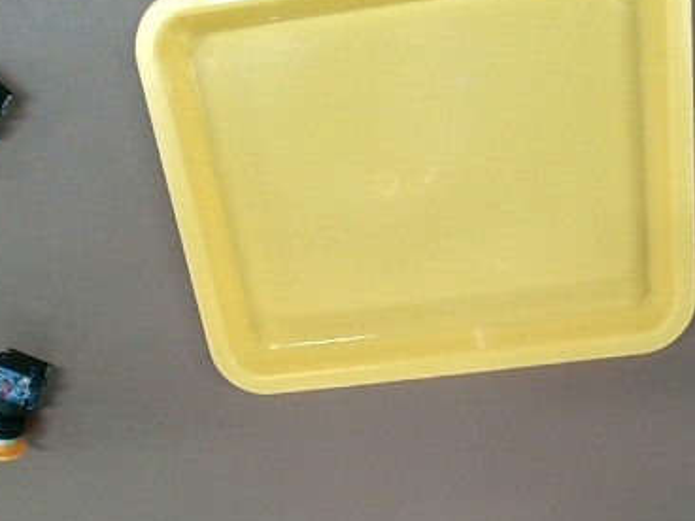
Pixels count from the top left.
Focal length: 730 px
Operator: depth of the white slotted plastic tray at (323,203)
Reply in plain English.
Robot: I can't find the white slotted plastic tray in this picture.
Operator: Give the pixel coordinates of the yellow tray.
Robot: (425,165)
